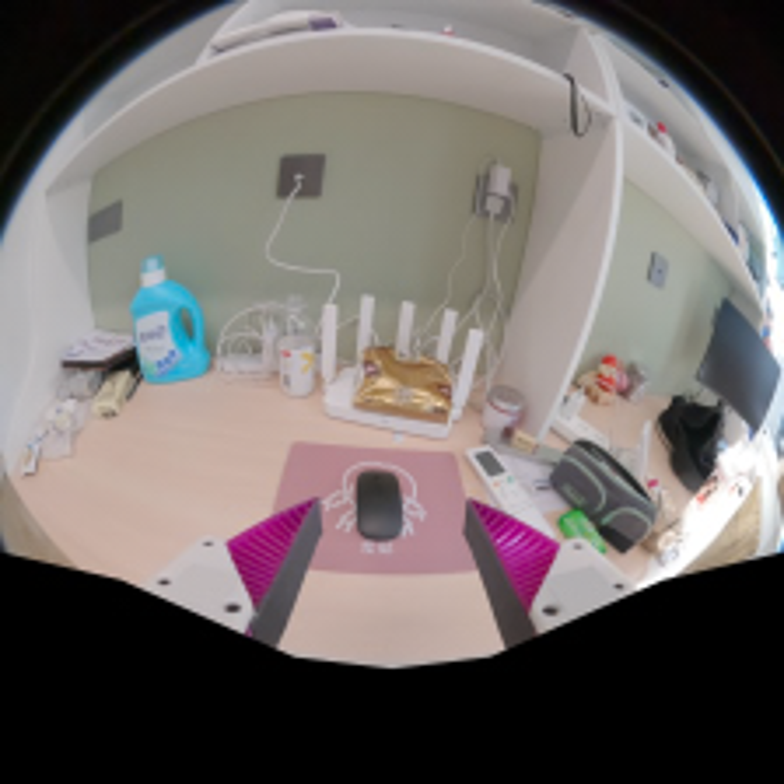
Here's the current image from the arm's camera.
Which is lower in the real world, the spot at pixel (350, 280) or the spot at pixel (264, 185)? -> spot at pixel (350, 280)
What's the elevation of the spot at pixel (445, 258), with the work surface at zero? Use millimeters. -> 260
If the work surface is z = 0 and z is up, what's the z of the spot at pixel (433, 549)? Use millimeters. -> 0
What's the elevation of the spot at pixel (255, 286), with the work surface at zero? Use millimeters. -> 175
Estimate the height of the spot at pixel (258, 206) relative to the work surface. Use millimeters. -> 346
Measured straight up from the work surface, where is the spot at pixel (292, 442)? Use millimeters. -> 0
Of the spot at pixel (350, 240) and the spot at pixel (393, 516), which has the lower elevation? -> spot at pixel (393, 516)
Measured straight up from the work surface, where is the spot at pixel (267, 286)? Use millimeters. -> 175
